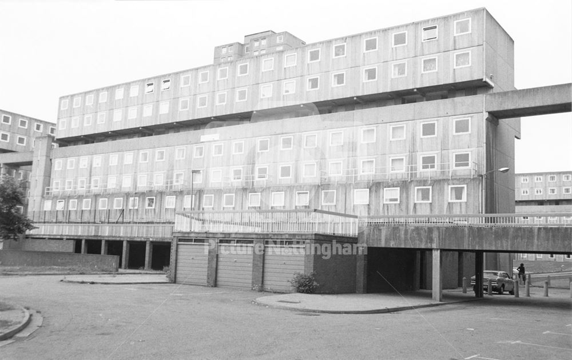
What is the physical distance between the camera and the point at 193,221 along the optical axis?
3112 centimetres

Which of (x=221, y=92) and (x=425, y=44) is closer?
(x=425, y=44)

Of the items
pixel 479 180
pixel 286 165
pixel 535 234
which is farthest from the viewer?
pixel 286 165

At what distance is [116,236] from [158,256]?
3966mm

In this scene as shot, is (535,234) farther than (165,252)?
No

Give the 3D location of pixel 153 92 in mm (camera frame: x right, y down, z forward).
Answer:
(-14089, -9302, 59969)

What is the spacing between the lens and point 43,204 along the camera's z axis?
6475 centimetres

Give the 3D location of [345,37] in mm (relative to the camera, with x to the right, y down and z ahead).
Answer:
(4974, -11992, 47562)

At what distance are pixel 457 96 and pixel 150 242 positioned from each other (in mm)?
27016

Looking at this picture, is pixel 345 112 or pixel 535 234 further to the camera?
pixel 345 112

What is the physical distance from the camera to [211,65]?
56594mm

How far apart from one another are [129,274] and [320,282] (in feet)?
54.0

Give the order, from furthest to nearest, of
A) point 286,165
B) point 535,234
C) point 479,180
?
point 286,165 > point 479,180 > point 535,234

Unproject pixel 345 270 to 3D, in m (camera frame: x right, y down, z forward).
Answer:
(2.96, 4.51, 28.33)

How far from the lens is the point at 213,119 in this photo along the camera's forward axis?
182 ft

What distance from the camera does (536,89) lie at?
38.7 m

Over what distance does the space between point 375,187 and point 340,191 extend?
2.96 meters

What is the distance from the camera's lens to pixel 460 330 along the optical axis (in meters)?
15.6

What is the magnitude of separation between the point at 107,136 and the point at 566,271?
5976 centimetres

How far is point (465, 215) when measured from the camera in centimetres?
2655

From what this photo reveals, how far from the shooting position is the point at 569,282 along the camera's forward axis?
53.0 meters

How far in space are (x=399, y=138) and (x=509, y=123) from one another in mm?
9629

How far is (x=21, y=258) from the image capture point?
41.7 m
